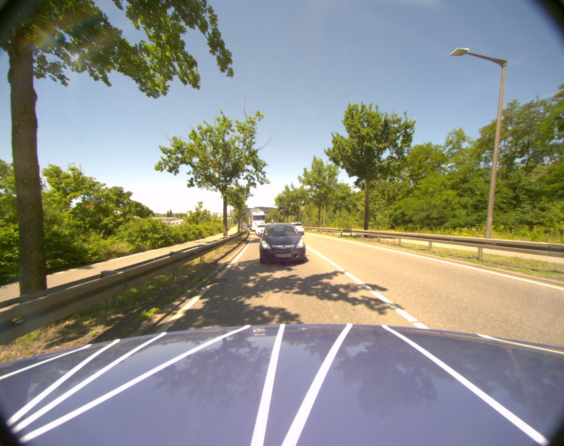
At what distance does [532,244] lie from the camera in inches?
384

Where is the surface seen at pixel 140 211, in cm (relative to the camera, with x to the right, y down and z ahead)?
(-1238, -119, 1716)

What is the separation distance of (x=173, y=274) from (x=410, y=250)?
999 cm

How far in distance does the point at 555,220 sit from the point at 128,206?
95.1ft

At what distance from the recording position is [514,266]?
239 inches

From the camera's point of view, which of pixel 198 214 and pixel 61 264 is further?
pixel 198 214

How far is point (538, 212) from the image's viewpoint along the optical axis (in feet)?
48.0

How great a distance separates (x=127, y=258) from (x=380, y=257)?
34.9 ft

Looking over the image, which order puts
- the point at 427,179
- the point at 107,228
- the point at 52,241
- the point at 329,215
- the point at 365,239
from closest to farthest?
the point at 52,241, the point at 107,228, the point at 365,239, the point at 427,179, the point at 329,215

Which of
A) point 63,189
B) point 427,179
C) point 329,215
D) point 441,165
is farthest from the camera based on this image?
point 329,215

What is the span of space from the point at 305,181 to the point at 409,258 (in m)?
21.1

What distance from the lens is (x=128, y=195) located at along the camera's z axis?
1787cm

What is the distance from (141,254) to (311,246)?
30.0ft

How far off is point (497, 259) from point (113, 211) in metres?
18.1

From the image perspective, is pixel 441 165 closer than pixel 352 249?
No

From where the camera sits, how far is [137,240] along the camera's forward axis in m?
9.67

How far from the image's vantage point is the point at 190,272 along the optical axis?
6.35 meters

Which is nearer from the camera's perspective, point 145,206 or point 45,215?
point 45,215

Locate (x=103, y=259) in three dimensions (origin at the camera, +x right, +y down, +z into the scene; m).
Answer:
(-6.62, 1.27, 7.32)

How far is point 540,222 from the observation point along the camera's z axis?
12.2 m

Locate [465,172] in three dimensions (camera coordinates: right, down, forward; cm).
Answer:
(1916, -554, 2074)

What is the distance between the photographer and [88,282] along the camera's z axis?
5.21 m

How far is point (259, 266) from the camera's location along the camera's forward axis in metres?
7.31
